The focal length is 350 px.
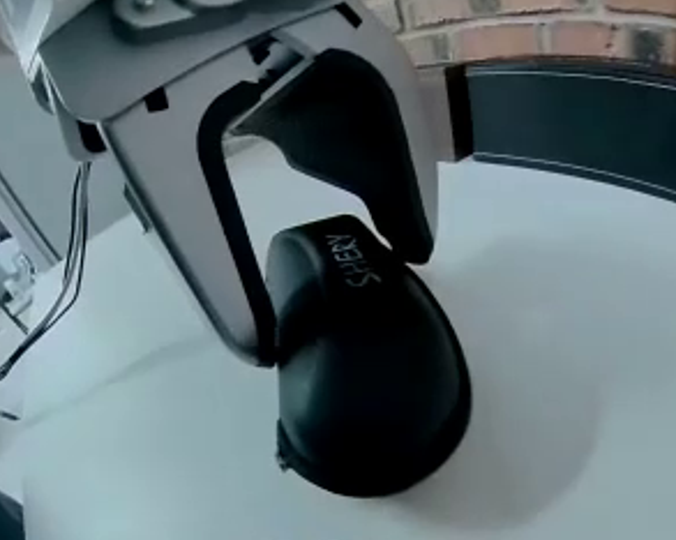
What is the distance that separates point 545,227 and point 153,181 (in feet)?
0.781

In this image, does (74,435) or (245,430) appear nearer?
(245,430)

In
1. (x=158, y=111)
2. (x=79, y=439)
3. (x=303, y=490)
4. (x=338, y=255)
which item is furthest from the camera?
(x=79, y=439)

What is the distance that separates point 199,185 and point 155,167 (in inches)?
0.52

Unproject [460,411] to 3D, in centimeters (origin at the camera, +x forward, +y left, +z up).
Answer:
(9.7, -3.8, -4.1)

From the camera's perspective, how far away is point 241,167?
69.2 centimetres

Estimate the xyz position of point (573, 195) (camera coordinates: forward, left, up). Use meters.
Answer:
(0.264, -0.188, 0.069)

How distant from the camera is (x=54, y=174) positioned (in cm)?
72.2

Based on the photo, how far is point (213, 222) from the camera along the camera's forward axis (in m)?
0.102

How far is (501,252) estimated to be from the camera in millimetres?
217

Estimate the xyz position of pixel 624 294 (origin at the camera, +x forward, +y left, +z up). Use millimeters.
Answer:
(160, -152, -3)

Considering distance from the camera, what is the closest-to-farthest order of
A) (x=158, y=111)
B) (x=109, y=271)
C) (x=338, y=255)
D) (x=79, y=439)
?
1. (x=158, y=111)
2. (x=338, y=255)
3. (x=79, y=439)
4. (x=109, y=271)

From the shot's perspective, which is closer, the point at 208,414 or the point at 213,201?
the point at 213,201

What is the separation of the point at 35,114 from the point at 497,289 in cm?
100.1

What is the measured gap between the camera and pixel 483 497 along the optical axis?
96mm

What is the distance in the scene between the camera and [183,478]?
0.131m

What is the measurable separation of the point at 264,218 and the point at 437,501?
34.5 centimetres

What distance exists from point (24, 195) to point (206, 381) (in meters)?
0.867

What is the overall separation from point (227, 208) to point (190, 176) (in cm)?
1.4

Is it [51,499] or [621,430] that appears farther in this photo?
[51,499]

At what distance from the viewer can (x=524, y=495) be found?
0.304ft

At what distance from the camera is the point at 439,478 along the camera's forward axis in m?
0.106

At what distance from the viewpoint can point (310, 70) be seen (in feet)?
0.403
